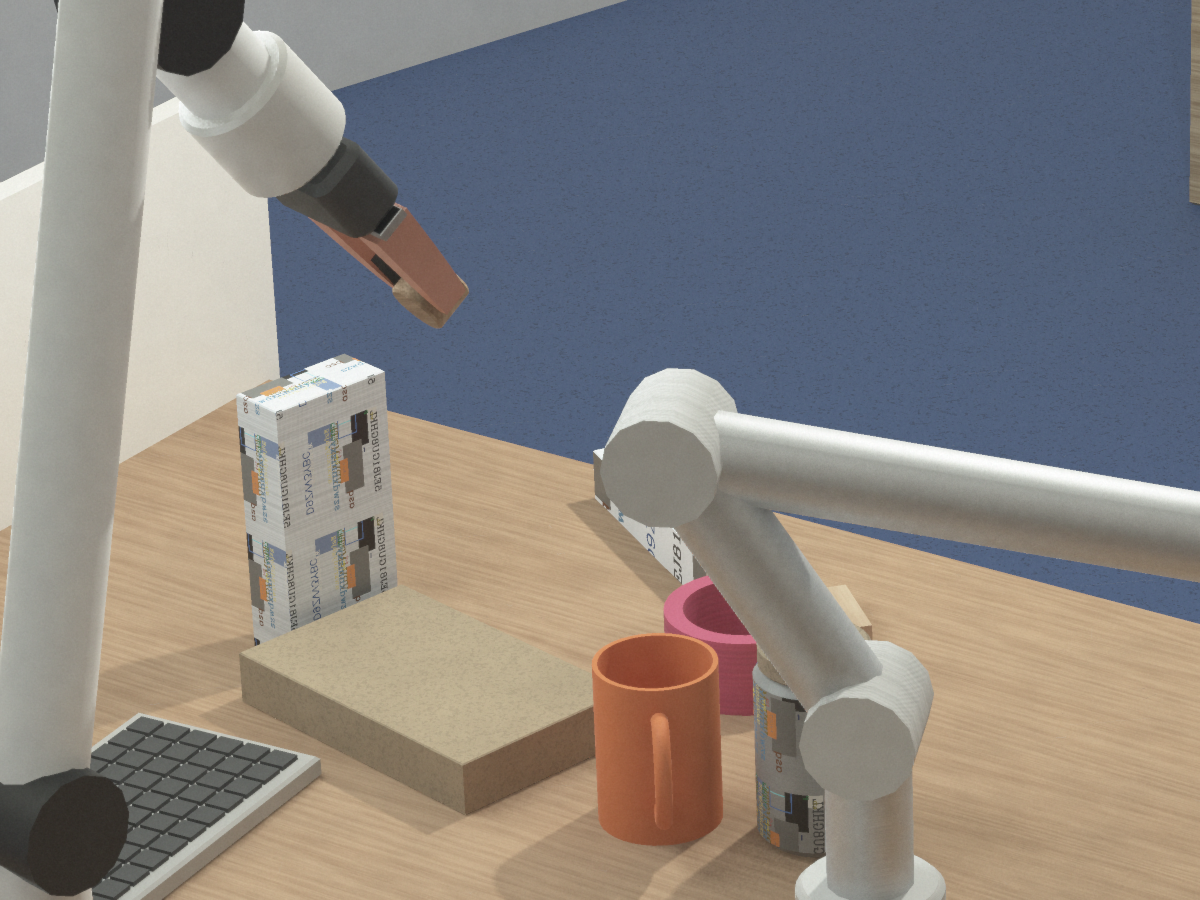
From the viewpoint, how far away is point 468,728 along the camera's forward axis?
3.022m

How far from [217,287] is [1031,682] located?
2.268 feet

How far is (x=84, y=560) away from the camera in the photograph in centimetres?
259.9

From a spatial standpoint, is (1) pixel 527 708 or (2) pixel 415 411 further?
(2) pixel 415 411

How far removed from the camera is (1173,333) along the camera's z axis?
17.316 feet

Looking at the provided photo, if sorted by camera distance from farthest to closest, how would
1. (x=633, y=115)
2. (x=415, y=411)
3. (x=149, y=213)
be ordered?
(x=633, y=115)
(x=415, y=411)
(x=149, y=213)

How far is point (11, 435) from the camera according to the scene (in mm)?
3358

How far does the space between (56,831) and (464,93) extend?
341.3 centimetres

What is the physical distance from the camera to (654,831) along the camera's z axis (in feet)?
9.685

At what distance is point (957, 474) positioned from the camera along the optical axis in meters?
2.738

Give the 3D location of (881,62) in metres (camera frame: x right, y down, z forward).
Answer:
(0.327, -0.450, 6.021)

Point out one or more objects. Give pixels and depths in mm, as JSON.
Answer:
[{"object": "box", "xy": [427, 697], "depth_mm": 3060}]

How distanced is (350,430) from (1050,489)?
562 millimetres

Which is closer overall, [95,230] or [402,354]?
[95,230]

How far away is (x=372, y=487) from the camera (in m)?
3.170

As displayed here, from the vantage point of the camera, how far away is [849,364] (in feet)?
17.187

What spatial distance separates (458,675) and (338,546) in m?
0.134

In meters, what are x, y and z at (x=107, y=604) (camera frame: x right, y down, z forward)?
(-0.310, 0.097, 3.266)
